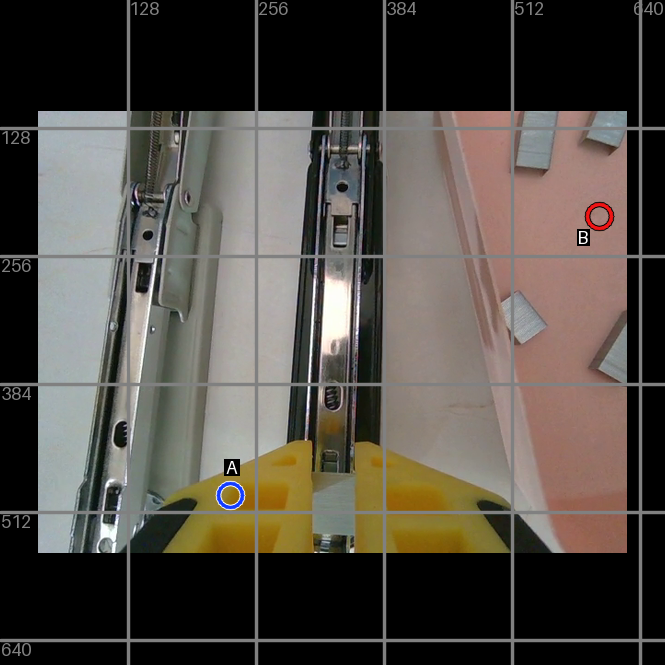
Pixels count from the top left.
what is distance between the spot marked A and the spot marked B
16.3 centimetres
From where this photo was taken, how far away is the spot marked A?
6.7 centimetres
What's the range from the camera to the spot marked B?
14.1 centimetres
